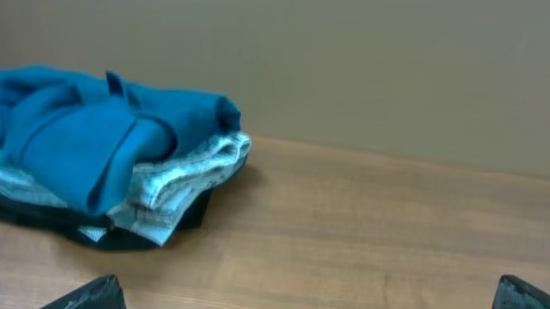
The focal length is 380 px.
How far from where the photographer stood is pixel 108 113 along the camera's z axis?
36.3 centimetres

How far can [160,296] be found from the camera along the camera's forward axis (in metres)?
0.34

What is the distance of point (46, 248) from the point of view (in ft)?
1.24

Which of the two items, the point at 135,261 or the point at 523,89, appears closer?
the point at 135,261

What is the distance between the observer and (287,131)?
0.63 m

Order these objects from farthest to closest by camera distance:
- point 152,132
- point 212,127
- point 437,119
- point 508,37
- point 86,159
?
point 437,119, point 508,37, point 212,127, point 152,132, point 86,159

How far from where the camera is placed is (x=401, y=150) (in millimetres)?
622

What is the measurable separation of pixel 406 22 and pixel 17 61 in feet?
1.98

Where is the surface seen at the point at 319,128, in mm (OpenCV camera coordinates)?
(74, -42, 624)

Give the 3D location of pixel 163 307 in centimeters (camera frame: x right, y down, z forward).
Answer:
(-9.2, 12.8, 32.6)

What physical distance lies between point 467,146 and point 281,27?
0.35 meters

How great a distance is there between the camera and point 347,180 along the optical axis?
541mm

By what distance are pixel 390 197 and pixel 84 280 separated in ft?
1.20

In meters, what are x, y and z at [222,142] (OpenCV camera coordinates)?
(-0.057, -0.013, 0.438)

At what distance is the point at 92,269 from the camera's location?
14.08 inches

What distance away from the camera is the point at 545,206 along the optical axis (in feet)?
1.73

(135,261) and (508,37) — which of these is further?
(508,37)

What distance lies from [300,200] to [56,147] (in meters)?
0.27

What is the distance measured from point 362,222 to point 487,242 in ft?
0.51

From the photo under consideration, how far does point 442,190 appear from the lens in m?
0.54

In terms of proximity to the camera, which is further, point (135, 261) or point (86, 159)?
point (135, 261)

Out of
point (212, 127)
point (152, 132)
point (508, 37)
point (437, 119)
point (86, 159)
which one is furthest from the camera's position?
point (437, 119)

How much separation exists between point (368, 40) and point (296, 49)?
0.347ft
